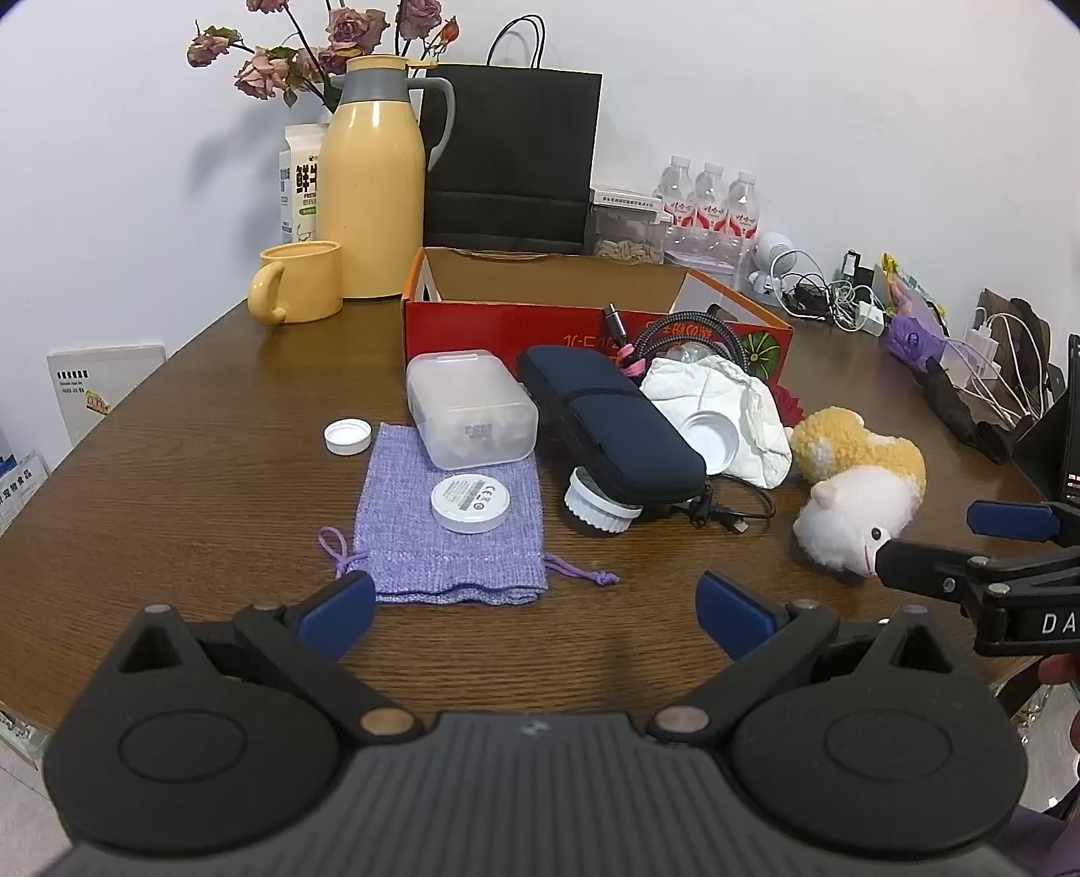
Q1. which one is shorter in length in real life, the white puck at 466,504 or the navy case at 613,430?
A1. the white puck

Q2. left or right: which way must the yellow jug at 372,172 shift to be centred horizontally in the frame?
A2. right

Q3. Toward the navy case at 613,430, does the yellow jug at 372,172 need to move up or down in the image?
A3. down

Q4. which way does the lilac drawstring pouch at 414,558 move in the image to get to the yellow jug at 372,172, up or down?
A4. up

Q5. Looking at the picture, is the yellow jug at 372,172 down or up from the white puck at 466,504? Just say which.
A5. up

